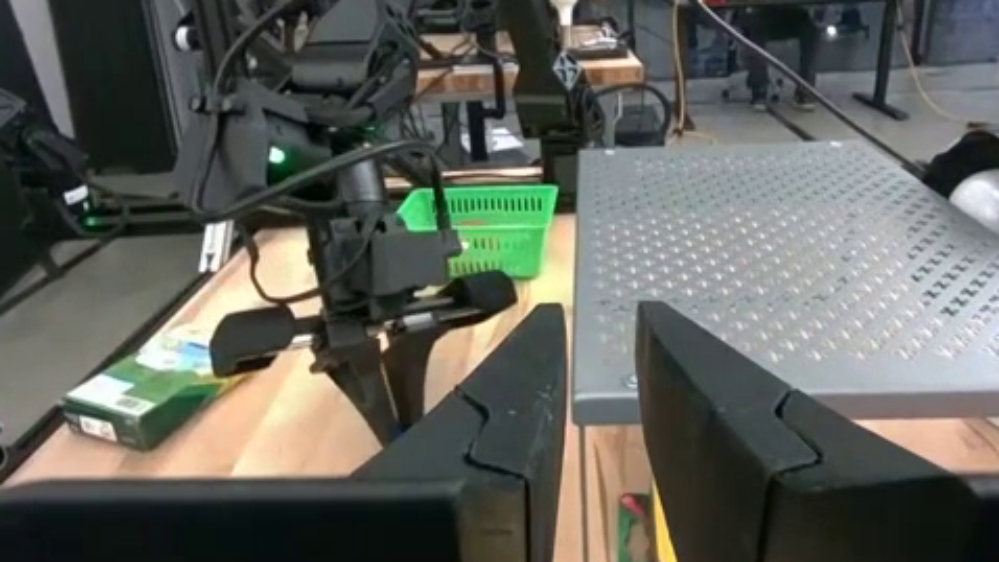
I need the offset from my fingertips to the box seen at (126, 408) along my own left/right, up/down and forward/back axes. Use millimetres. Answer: left: 277 mm, then down: 199 mm, then forward: 263 mm
